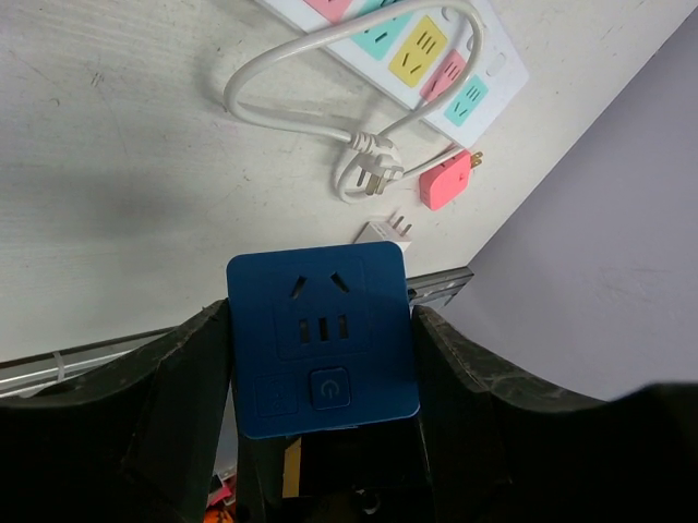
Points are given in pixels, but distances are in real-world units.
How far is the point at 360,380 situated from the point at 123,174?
177 millimetres

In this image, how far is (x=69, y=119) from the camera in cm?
19.2

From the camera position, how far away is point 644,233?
63.5 cm

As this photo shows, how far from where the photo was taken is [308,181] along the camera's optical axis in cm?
32.7

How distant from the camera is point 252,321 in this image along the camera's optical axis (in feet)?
0.444

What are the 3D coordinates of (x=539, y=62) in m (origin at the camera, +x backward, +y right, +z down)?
(-0.401, 0.188, -0.192)

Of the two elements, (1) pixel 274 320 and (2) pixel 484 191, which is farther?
(2) pixel 484 191

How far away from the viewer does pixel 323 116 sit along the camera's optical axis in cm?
28.6

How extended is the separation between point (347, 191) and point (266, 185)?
89mm

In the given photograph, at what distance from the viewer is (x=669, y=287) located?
0.624 meters

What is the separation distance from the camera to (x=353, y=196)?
37.4 cm

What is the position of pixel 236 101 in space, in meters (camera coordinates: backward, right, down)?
(-0.213, -0.052, -0.082)

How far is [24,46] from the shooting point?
163 mm

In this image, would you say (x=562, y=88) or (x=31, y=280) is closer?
(x=31, y=280)

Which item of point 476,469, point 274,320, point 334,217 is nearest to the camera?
point 476,469

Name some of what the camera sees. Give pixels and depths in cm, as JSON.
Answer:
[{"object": "pink plug", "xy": [447, 180], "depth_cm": 43.3}, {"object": "blue plug", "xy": [322, 338], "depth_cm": 13.7}, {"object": "small white plug", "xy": [384, 232], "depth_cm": 43.4}]

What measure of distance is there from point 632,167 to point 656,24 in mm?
202

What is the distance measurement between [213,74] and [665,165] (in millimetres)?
660
